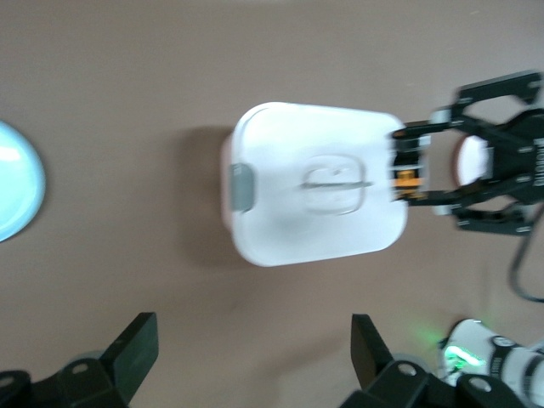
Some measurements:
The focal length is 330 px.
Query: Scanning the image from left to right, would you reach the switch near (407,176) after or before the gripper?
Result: after
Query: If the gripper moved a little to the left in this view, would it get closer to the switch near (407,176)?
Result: no
